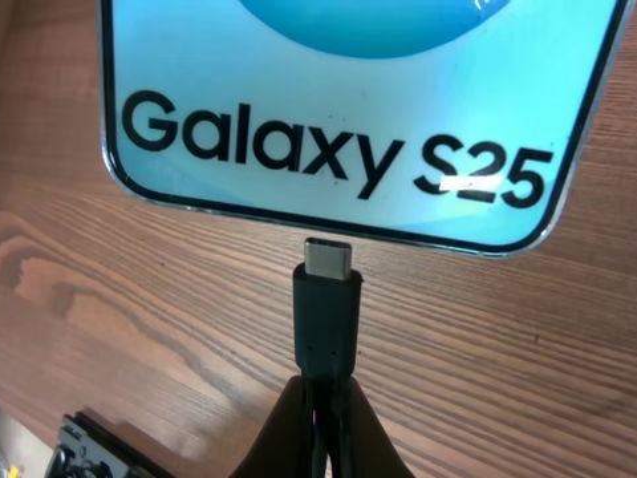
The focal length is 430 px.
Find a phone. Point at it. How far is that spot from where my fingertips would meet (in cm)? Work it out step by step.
Where the fingertips would meet: at (322, 396), depth ≈ 9.5 cm
Phone: at (373, 118), depth ≈ 6.1 cm
Ahead = object depth - fingertip depth = 6.1 - 9.5 = -3.4 cm
Right of the fingertips ≈ 0.7 cm
Down from the fingertips ≈ -5.2 cm
Total distance = √(ahead² + right² + down²) = √((-3.4)² + 0.7² + (-5.2)²) = 6.3 cm
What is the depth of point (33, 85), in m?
0.618
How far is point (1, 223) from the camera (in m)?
0.606
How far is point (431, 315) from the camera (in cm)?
30.9
